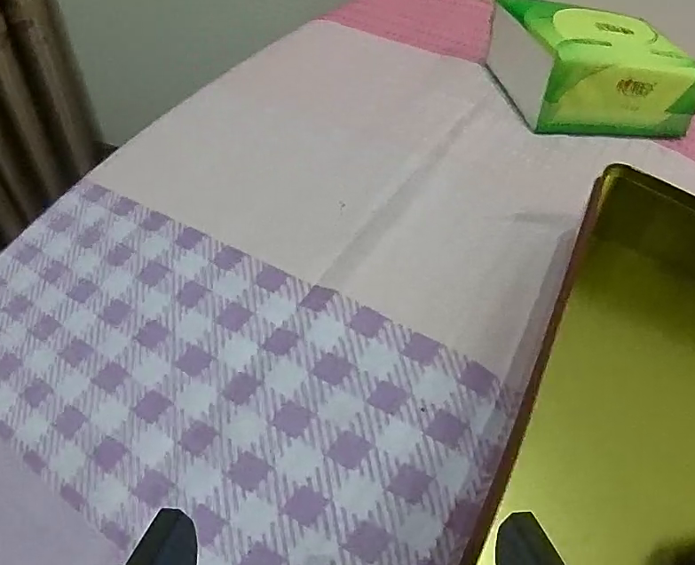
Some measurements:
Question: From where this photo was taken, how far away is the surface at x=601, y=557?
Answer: 166 mm

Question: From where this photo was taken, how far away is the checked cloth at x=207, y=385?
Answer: 212 mm

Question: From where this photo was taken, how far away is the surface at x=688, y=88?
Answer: 307 mm

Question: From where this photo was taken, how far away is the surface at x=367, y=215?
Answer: 274 mm

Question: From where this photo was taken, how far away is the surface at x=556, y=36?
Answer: 297 mm

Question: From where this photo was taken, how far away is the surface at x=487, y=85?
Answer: 366 mm

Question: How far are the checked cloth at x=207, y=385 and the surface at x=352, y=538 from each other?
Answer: 85 mm

